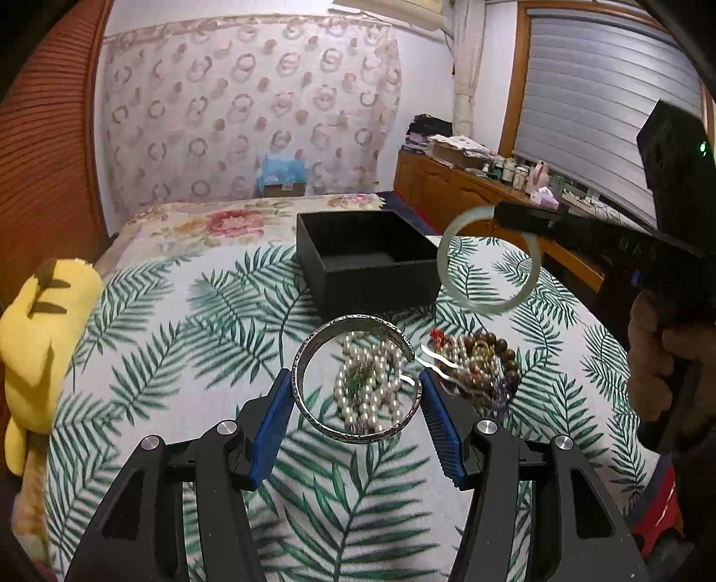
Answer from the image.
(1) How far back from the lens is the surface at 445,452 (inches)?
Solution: About 3.1 inches.
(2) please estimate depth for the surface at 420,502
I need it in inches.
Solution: It's 5.3 inches away.
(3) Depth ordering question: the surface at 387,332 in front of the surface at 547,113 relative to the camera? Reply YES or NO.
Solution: YES
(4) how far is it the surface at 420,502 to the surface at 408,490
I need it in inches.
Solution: 0.4 inches or so.
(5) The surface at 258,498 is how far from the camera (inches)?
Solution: It's about 5.0 inches away.
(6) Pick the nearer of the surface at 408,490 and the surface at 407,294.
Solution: The surface at 408,490.
